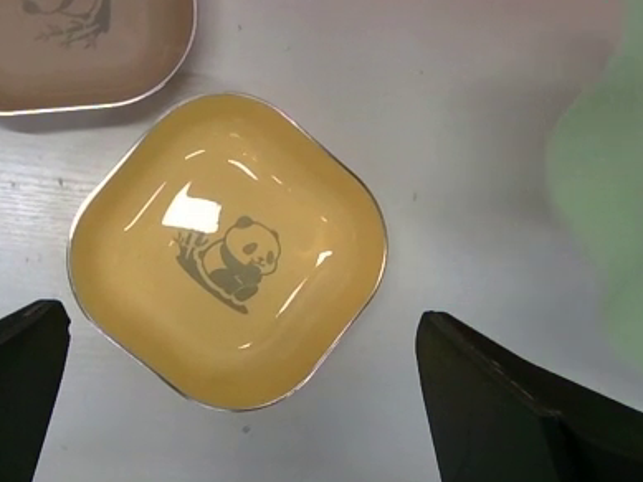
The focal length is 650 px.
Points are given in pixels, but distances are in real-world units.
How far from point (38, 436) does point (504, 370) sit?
0.306 ft

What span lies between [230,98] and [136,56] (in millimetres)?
64

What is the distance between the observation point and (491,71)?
39.3 centimetres

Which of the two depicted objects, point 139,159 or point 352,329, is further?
point 352,329

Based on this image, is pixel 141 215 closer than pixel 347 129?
Yes

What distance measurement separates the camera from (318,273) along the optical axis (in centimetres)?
36.5

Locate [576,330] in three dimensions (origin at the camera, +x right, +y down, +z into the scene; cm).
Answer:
(15.1, 5.4, 40.0)

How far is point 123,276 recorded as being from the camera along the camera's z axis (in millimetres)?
341

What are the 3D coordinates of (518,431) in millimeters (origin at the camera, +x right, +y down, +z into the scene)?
(27, 26, 92)

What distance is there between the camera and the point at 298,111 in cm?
36.9

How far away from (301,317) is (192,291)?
62 mm

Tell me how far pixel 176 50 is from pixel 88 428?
0.21m

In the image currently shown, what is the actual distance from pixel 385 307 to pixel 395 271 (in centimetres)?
2.2

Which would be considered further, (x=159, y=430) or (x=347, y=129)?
(x=347, y=129)

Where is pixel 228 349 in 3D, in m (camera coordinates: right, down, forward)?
(-0.051, 0.060, 0.355)

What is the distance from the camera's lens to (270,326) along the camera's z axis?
1.180ft

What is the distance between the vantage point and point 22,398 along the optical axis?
0.395 ft

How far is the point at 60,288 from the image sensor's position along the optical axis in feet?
1.11

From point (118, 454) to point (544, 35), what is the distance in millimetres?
346

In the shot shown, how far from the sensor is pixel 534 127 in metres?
0.40

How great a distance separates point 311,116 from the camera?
0.37 m

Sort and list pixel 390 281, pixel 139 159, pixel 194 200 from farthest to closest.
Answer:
pixel 390 281
pixel 194 200
pixel 139 159

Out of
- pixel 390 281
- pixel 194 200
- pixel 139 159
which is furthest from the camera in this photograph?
pixel 390 281
